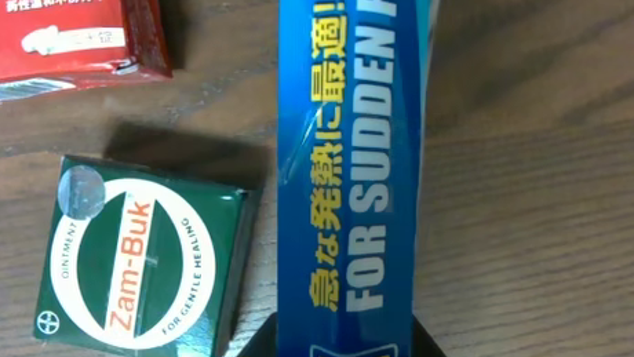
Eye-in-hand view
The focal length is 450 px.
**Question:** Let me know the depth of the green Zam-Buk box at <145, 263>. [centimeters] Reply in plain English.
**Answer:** That's 15 cm.

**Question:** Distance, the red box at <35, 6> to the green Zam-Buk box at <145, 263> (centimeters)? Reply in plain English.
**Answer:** Best guess: 9 cm.

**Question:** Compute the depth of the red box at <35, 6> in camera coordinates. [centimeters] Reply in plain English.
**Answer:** It's roughly 14 cm from the lens.

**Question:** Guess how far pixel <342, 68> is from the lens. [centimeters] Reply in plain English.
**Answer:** It's roughly 7 cm from the lens.

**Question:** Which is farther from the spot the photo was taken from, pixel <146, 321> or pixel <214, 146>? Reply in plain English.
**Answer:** Probably pixel <214, 146>.

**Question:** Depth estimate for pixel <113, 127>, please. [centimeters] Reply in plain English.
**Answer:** 17 cm.

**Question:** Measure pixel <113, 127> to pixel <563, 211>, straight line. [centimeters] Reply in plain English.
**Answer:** Around 17 cm, point to point.

